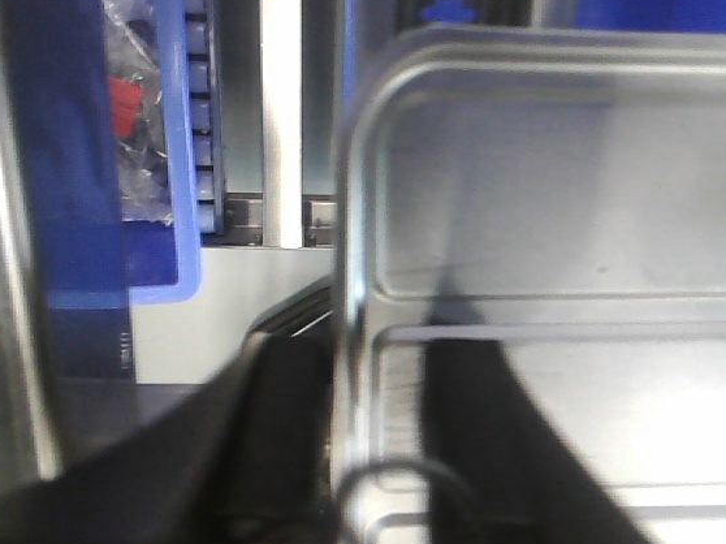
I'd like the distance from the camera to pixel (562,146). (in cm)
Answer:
Approximately 10.3 cm.
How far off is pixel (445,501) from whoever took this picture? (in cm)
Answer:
Maybe 8.2 cm.
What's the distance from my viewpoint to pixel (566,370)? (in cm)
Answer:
Roughly 11.9 cm.
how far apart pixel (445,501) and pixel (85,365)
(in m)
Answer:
~0.071 m
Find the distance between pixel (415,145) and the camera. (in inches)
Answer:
I'd say 4.0 in.
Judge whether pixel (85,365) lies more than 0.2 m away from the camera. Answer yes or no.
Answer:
No
